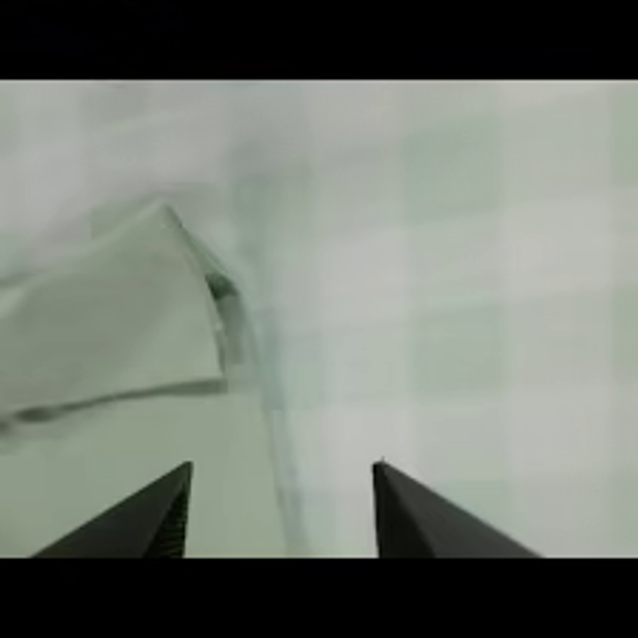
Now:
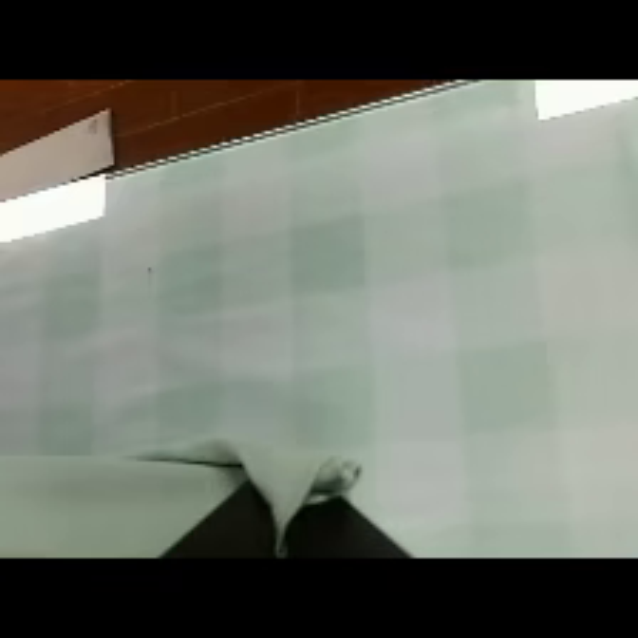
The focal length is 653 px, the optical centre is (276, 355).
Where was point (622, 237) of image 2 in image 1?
out of view
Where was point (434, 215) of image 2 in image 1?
out of view
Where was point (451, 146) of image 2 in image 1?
out of view
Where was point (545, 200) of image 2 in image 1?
out of view
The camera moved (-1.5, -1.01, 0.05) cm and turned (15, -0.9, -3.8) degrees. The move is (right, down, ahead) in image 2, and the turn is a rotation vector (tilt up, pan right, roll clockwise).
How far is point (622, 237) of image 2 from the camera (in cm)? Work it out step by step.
Match in image 1: out of view, so can't triangulate
Depth by eye ≈ 28.9 cm
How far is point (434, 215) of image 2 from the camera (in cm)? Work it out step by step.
Match in image 1: out of view, so can't triangulate
Depth by eye ≈ 31.8 cm
